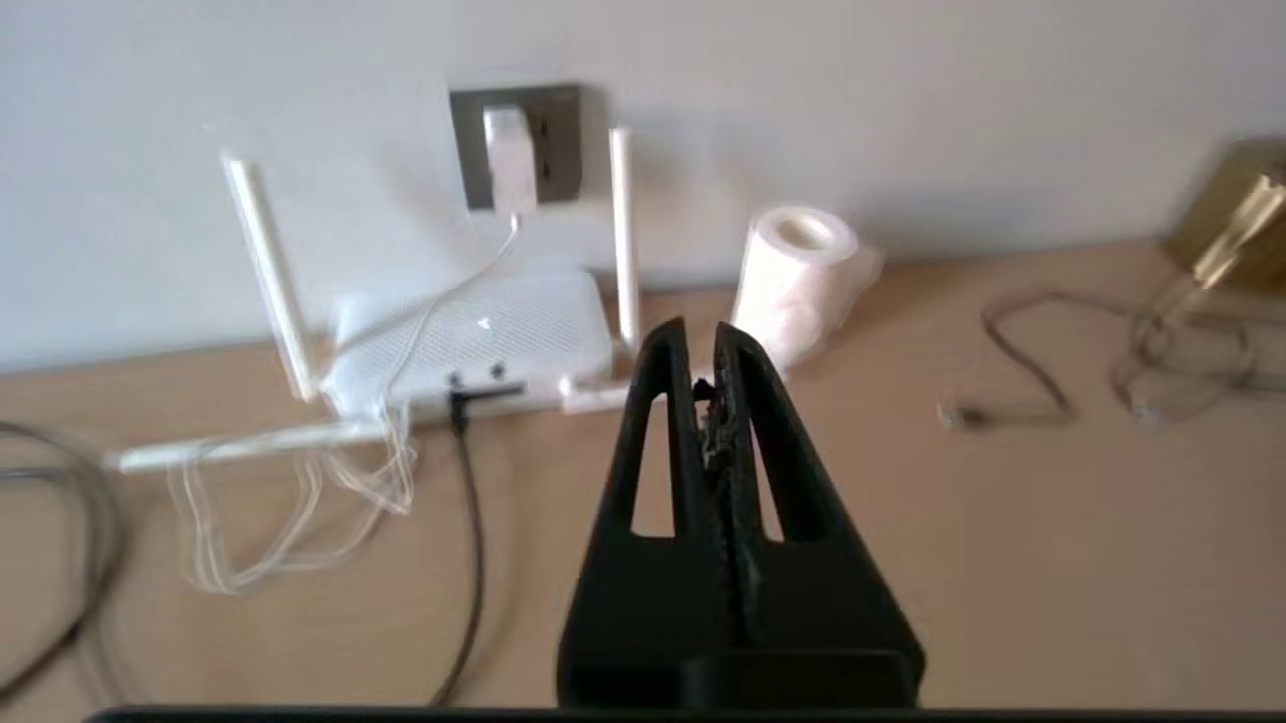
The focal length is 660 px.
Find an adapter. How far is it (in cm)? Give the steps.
Position in the image: (510, 162)
Opposite edges: (505, 106), (518, 215)
Size in the image = sqrt((518 - 505)^2 + (215 - 106)^2) = 110 px
True size ≈ 7.3 cm
Depth = focal length * true size / size in the image = 660 * 7.3 / 110 = 43.8 cm
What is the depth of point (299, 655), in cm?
36.0
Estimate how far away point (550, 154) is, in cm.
47.5
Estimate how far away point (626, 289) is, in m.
0.496
